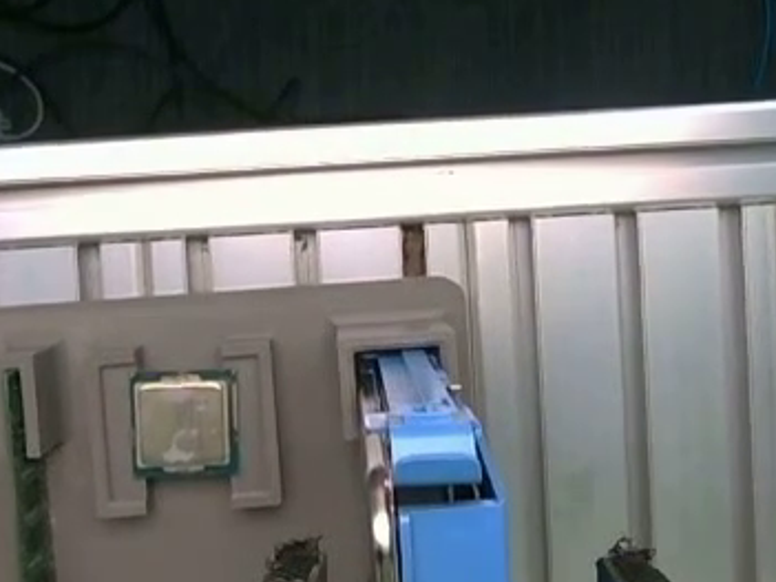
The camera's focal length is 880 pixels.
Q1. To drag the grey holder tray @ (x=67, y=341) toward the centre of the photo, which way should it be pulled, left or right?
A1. right

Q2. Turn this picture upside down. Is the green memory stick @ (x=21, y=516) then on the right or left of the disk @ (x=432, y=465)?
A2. right

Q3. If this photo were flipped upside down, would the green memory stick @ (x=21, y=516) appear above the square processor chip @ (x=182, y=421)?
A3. yes

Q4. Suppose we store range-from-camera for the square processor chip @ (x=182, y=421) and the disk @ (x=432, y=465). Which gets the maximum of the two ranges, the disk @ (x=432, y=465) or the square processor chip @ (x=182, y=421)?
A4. the square processor chip

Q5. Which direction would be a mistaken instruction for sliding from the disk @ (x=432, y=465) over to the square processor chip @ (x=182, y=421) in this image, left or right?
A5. right

